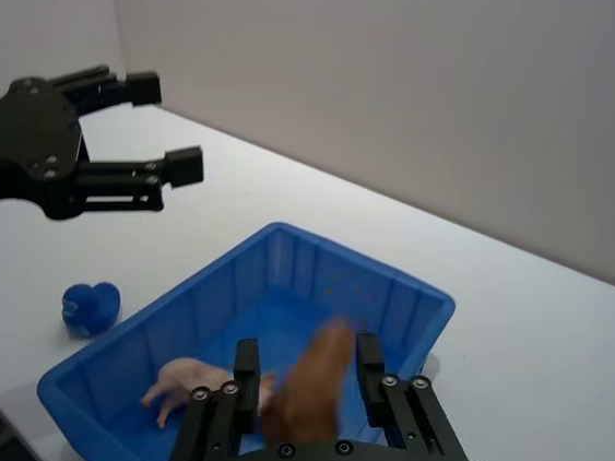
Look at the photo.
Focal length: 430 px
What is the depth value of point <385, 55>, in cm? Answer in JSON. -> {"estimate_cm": 54.5}
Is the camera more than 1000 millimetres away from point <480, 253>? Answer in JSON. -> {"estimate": false}
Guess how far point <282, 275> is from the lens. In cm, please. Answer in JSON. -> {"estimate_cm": 42.0}
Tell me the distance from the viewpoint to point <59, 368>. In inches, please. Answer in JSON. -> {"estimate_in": 9.7}
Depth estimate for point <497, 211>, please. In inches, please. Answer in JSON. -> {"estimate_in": 21.4}
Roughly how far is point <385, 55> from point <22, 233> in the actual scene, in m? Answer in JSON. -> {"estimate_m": 0.475}
